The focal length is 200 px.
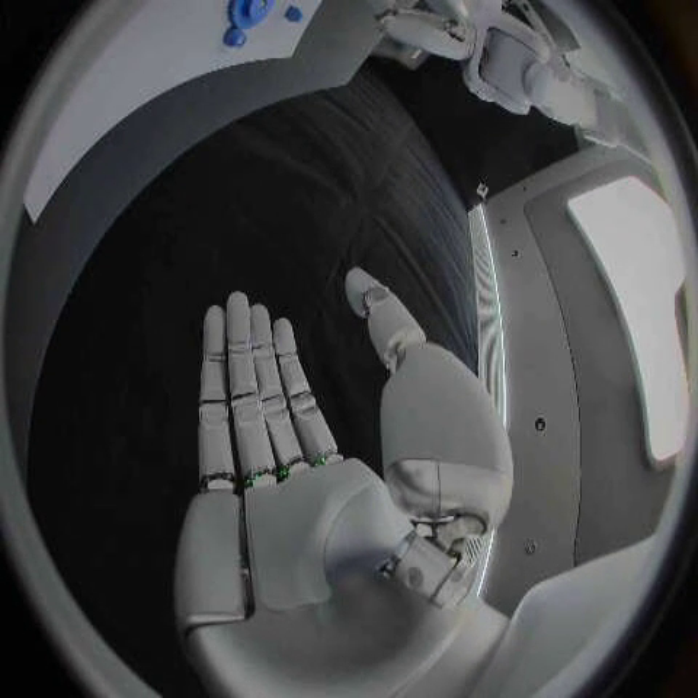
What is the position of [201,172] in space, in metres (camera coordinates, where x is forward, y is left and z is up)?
(0.417, 0.440, 0.437)

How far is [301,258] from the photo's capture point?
0.614m

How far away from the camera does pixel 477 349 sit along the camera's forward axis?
60.25 inches

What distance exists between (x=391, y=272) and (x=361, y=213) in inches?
10.81

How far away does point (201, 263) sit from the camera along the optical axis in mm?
416

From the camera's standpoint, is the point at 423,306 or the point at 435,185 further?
the point at 435,185

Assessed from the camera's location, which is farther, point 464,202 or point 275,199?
point 464,202

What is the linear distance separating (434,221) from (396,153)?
538mm

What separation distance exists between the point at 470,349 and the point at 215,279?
5.809 feet

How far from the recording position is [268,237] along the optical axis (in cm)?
54.6

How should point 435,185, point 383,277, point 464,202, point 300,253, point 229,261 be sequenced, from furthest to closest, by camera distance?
point 464,202, point 435,185, point 383,277, point 300,253, point 229,261

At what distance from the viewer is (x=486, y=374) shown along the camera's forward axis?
4.435ft

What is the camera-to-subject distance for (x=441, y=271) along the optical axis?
130.7 centimetres

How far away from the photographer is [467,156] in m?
1.940

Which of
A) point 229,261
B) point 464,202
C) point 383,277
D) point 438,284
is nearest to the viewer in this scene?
point 229,261

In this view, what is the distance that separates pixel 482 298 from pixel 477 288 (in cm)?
13.1

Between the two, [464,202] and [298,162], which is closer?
[298,162]

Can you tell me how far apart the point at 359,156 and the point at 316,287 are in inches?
31.14

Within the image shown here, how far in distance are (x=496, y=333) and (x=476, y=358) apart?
0.971 feet

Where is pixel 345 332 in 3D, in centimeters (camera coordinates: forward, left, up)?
(68.3, -0.7, 4.4)

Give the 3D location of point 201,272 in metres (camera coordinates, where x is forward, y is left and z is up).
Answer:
(0.415, 0.368, 0.157)

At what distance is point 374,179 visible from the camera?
3.139 feet

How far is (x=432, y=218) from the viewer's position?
1380 mm
